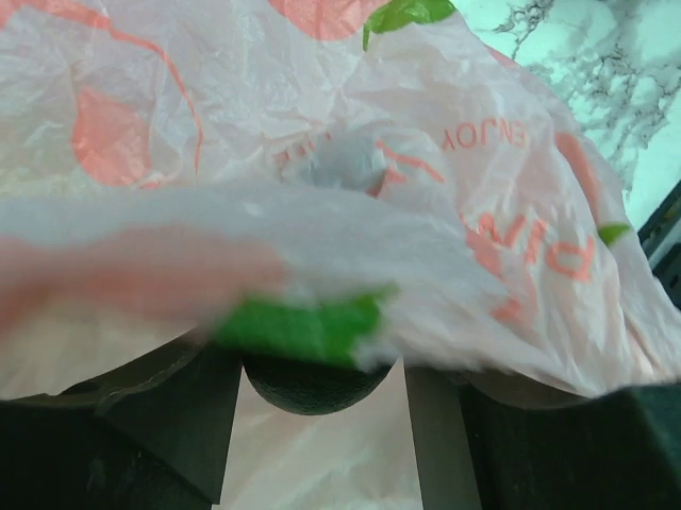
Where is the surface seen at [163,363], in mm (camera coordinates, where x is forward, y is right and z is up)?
(89, -39, -22)

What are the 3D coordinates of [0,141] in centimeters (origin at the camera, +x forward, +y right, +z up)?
(17.8, -14.8, 5.1)

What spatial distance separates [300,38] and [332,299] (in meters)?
0.185

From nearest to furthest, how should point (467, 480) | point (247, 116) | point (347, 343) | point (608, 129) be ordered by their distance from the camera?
point (467, 480), point (347, 343), point (247, 116), point (608, 129)

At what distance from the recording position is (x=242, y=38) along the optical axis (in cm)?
22.2

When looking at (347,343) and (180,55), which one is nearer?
(347,343)

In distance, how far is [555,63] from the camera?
1.054 ft

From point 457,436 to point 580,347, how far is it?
72 millimetres

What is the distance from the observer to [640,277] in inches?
5.11

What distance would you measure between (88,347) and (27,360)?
0.077 ft

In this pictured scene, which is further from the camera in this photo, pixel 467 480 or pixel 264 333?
pixel 264 333

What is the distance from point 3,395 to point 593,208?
243 millimetres

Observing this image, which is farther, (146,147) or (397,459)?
(397,459)

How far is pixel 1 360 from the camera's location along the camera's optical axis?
0.176 metres

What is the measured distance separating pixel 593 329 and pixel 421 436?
6.3 centimetres

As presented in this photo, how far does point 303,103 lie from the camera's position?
23.6cm

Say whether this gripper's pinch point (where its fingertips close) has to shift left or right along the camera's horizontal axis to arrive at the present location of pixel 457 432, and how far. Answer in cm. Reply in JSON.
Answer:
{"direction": "right", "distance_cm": 2.7}

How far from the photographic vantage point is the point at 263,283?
11.9cm

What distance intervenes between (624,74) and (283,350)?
39.8 centimetres

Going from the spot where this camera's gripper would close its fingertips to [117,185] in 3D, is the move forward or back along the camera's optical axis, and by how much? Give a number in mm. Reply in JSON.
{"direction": "forward", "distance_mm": 47}

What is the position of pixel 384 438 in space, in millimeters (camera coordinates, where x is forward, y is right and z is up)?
(249, 25, -107)

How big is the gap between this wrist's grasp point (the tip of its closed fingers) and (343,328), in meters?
0.036

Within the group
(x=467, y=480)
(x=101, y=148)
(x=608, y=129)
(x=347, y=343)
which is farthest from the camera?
(x=608, y=129)

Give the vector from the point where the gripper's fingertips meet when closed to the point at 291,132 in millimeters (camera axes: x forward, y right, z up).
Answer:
(81, -23, 90)

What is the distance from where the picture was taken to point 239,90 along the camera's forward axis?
0.725 feet

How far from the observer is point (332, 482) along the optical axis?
0.235 metres

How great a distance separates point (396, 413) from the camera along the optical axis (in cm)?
25.3
